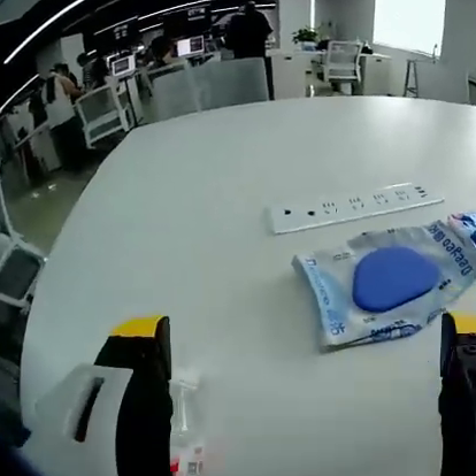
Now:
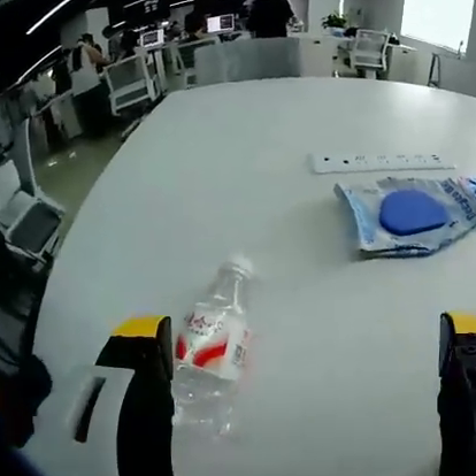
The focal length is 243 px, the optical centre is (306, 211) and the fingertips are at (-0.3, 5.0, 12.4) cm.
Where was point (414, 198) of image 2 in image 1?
[396, 257]
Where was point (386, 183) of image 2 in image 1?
[361, 241]
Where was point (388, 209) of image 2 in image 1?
[363, 280]
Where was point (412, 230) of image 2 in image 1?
[393, 303]
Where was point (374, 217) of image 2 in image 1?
[345, 294]
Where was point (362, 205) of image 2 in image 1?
[329, 279]
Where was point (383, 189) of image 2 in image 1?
[357, 250]
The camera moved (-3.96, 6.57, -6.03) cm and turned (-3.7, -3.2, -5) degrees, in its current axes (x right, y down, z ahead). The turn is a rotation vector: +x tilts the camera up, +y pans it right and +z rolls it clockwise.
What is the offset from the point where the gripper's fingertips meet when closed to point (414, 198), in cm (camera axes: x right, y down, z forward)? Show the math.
Same point in image 1: (396, 257)
Lens distortion: too large to triangulate
Depth by eye ≈ 32.5 cm
Right of the camera ≈ 15.6 cm
Down from the camera ≈ -1.9 cm
Offset = (right, down, depth) − fingertips = (15.6, -1.9, 32.5) − (-0.3, 5.0, 12.4) = (15.9, -6.9, 20.1) cm
Between the fingers? no
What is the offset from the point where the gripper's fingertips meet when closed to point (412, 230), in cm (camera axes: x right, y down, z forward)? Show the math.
Same point in image 1: (393, 303)
Lens distortion: too large to triangulate
Depth by eye ≈ 28.7 cm
Right of the camera ≈ 13.4 cm
Down from the camera ≈ 2.4 cm
Offset = (right, down, depth) − fingertips = (13.4, 2.4, 28.7) − (-0.3, 5.0, 12.4) = (13.7, -2.6, 16.3) cm
Between the fingers? no
